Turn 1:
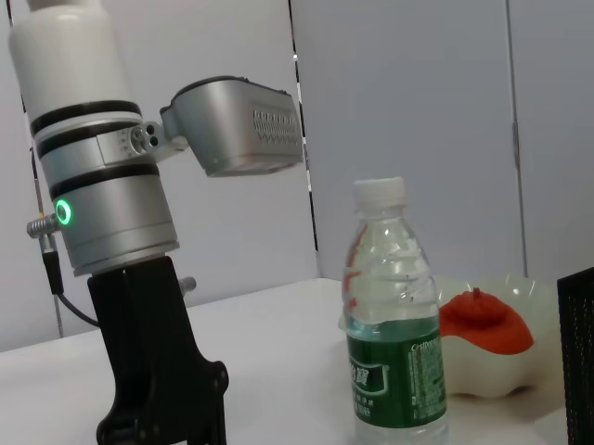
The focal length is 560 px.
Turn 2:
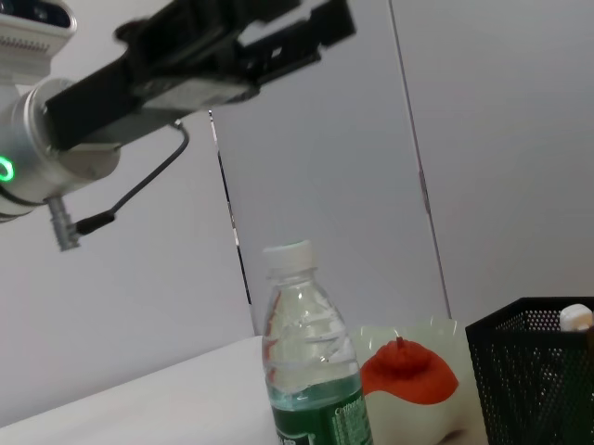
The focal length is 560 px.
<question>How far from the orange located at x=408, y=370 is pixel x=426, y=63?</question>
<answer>32 centimeters.</answer>
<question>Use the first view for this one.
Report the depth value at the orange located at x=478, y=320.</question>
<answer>45 centimeters.</answer>
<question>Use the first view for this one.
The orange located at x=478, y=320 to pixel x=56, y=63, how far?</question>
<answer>35 centimeters.</answer>
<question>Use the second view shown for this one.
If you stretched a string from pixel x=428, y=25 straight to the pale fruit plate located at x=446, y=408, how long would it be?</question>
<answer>38 centimeters.</answer>
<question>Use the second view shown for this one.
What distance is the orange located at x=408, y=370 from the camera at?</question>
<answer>45 centimeters.</answer>
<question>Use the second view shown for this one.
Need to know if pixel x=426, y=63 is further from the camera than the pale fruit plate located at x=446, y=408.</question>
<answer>Yes.</answer>
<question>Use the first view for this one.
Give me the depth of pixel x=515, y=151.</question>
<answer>60 centimeters.</answer>
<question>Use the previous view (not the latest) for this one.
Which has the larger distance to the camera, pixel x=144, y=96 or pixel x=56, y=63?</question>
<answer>Pixel x=144, y=96.</answer>
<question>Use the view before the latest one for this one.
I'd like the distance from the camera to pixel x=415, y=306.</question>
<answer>33 centimeters.</answer>
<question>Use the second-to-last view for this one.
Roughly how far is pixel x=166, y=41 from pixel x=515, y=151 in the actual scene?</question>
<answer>51 centimeters.</answer>
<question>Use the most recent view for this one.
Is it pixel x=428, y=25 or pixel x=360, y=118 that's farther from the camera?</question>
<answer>Pixel x=360, y=118.</answer>
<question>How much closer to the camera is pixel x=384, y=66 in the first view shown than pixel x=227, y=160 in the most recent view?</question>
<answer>17 centimeters.</answer>
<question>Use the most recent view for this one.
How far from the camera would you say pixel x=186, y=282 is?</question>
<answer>88 centimeters.</answer>
